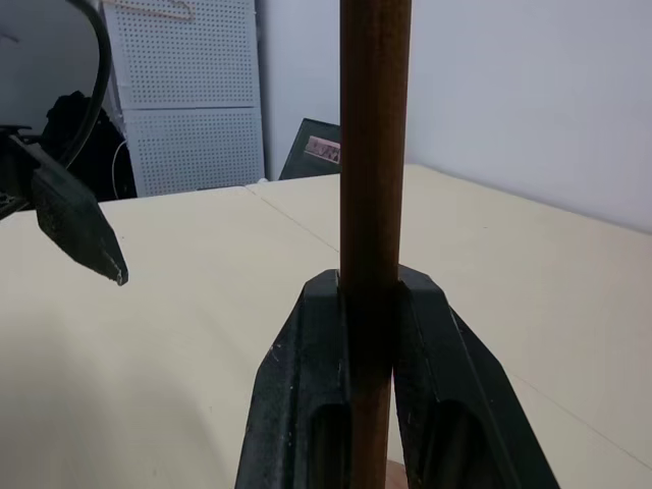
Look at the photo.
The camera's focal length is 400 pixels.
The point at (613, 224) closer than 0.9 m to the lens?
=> Yes.
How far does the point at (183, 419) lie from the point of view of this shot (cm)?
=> The range from the camera to the point at (183, 419) is 22.7 cm.
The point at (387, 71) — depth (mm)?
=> Measured from the camera, the point at (387, 71) is 69 mm away.
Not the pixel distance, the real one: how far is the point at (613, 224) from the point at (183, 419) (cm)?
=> The distance separating the point at (613, 224) and the point at (183, 419) is roughly 60.0 cm.
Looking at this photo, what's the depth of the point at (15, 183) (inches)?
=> From the lens, the point at (15, 183) is about 6.0 in away.
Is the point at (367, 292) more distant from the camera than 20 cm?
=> No.
